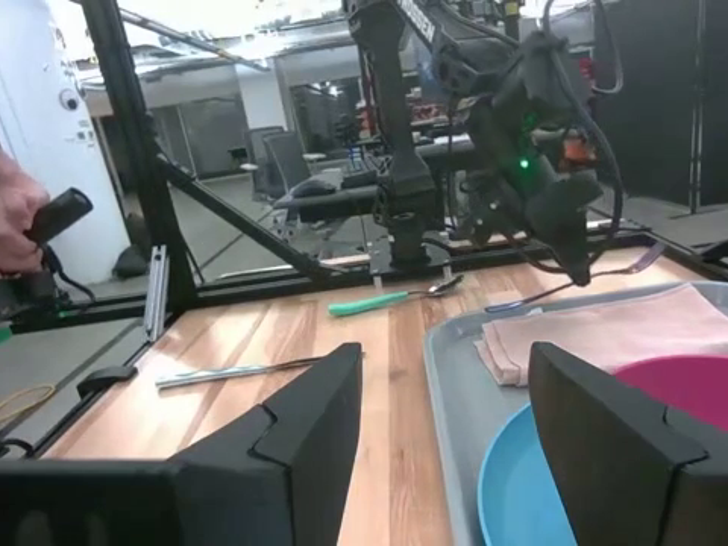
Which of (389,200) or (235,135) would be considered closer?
(389,200)

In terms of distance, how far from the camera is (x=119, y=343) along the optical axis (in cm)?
71.1

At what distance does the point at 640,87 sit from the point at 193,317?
388.0 centimetres

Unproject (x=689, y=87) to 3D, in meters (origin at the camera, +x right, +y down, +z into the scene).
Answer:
(2.176, -1.245, 3.125)

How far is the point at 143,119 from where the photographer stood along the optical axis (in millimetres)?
732

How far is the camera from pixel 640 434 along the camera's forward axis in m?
0.063

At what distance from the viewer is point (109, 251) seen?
153.99 inches

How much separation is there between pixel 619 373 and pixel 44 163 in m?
4.123

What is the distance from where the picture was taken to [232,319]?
0.733 meters

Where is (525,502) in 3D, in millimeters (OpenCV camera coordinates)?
(99, 141, 293)

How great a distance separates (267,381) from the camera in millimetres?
531

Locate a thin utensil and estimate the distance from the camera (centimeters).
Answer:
[508, 305], 55.4 centimeters

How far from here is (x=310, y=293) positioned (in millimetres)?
788

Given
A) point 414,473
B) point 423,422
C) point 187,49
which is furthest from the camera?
point 187,49

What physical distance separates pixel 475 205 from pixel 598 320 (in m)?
0.180

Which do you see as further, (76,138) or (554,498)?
(76,138)

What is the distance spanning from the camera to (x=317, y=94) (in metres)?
4.480

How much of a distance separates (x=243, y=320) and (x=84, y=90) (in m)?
3.884
